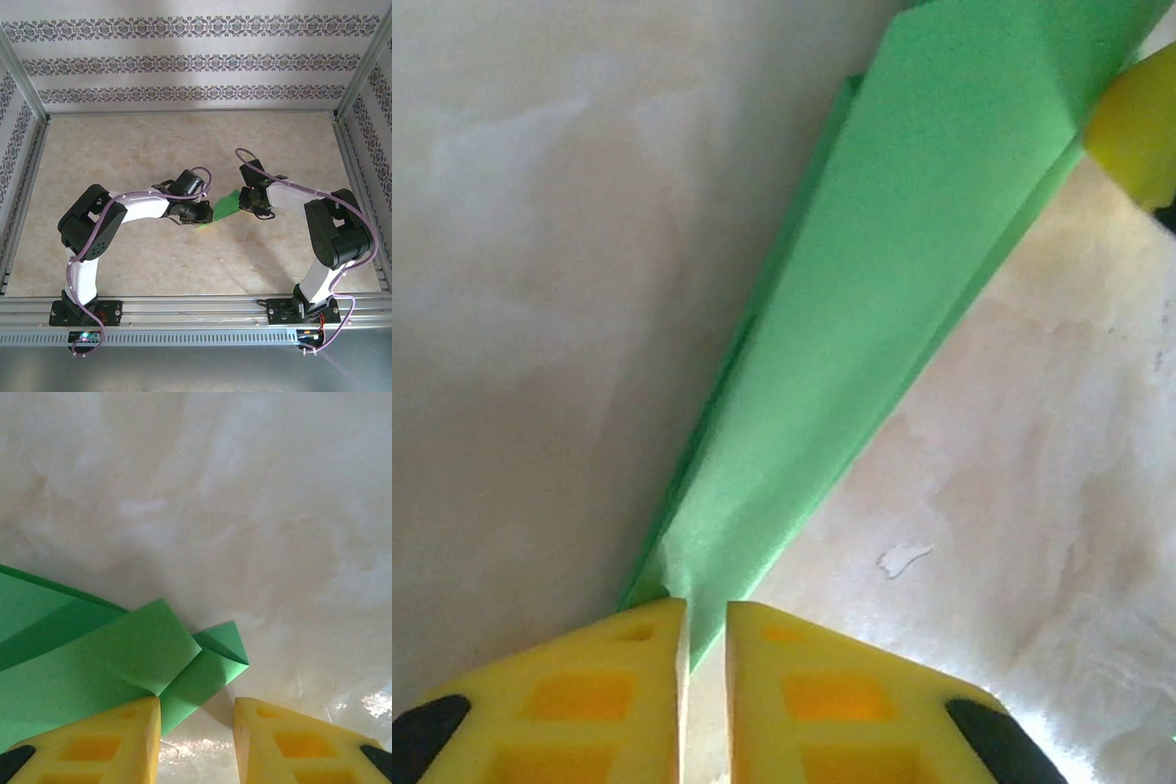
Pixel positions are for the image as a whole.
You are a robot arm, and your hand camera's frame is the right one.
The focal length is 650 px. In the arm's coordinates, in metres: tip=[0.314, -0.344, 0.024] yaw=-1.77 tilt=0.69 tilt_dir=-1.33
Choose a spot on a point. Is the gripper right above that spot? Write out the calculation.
Point: at (683, 572)
Spot straight below the gripper: (684, 614)
Error right in the image ≈ 0.000 m
Error up in the image ≈ 0.007 m
Image right, in the arm's axes = (cos(yaw), sin(yaw)) = (cos(-1.77), sin(-1.77)) = (-0.198, -0.980)
Image up, in the arm's axes = (-sin(yaw), cos(yaw)) = (0.980, -0.198)
Move = error right × image right + error up × image up = 0.000 × (-0.198, -0.980) + 0.007 × (0.980, -0.198) = (0.007, -0.001) m
Goal = tip + move = (0.314, -0.344) + (0.007, -0.001) = (0.321, -0.345) m
Length of the move = √(0.007² + (-0.001)²) = 0.007 m
Lined up (within 0.02 m)? 0.007 < 0.02, so yes
